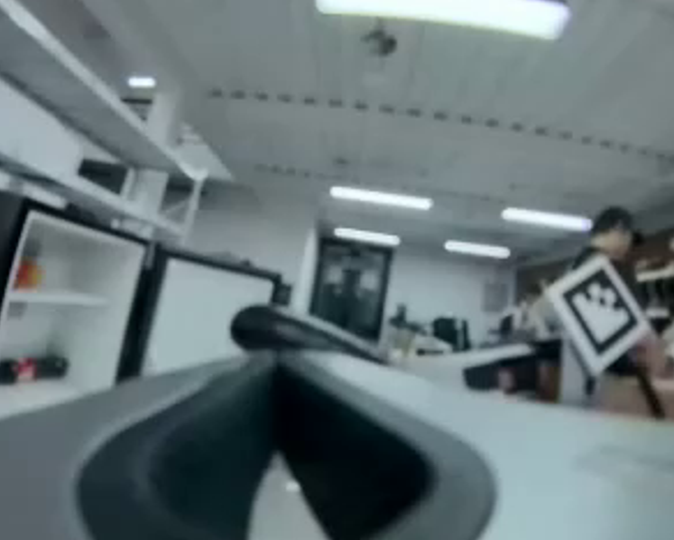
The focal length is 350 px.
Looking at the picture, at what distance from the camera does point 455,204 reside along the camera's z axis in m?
4.826

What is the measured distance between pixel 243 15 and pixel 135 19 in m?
0.752

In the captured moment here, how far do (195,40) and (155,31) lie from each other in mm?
315

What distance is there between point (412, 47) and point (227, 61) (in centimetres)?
144.9

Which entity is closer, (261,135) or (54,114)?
(54,114)

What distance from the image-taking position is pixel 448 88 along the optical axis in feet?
7.960

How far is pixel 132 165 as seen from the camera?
7.311 feet

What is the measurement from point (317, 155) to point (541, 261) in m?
4.976

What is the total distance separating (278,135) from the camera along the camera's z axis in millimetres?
3541

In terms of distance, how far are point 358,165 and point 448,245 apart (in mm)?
2818

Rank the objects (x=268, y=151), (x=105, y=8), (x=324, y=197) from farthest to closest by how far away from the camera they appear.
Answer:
(x=324, y=197), (x=268, y=151), (x=105, y=8)

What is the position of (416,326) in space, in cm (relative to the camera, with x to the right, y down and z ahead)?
(134.8, 97.4, 610.8)

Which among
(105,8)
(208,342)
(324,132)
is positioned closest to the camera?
(208,342)

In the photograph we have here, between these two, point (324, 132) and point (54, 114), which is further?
point (324, 132)

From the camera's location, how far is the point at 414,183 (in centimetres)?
449.2

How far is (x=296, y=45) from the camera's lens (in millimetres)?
2080

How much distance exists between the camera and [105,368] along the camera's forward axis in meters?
0.760

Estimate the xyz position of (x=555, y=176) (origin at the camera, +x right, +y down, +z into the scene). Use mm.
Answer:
(2529, -939, 3684)

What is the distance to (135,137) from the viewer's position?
157.7 cm

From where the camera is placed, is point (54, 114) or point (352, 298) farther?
point (352, 298)

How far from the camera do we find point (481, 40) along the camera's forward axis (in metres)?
1.854

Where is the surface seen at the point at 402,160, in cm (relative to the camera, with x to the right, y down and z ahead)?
(77.4, -121.3, 383.2)

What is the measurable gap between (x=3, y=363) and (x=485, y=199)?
16.984ft
